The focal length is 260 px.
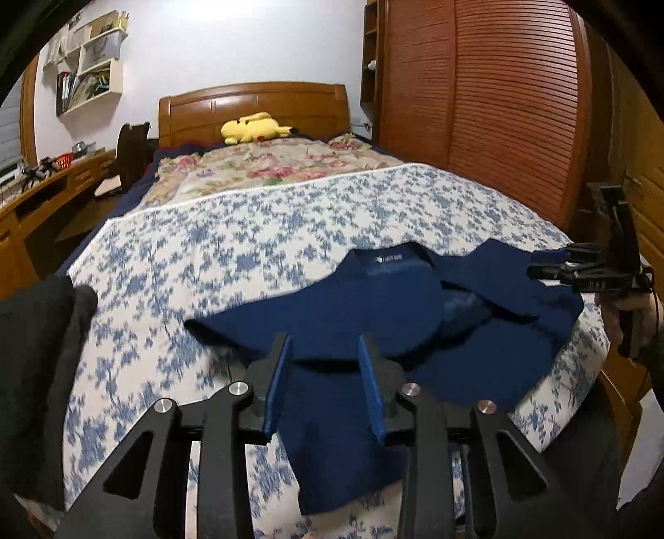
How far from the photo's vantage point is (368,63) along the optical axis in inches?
58.99

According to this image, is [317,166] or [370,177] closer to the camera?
[370,177]

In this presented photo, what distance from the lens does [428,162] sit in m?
1.248

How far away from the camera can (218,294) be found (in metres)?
0.348

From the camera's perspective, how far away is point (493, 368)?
0.687 ft

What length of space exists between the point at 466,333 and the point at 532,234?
1.767ft

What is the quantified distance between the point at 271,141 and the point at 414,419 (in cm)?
168.9

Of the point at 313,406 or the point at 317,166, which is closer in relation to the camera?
the point at 313,406

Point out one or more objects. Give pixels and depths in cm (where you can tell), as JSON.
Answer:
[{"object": "wooden wardrobe", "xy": [477, 103], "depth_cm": 80.9}, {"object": "yellow plush toy", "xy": [252, 126], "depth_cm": 140.4}, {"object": "navy blue jacket", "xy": [386, 315]}]

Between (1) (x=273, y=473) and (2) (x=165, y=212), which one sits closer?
(1) (x=273, y=473)

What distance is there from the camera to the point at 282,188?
2.578ft

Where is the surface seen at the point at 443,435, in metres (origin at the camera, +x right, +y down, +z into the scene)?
(0.033, 0.044, 0.057)

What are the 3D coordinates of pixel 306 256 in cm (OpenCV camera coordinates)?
(-3.2, -4.0, 44.4)

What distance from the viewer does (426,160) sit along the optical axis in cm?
125.8

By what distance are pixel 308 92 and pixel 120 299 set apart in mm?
1924

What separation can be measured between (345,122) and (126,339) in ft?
6.740

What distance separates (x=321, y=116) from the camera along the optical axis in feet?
5.509

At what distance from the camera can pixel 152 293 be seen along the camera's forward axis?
1.135 feet
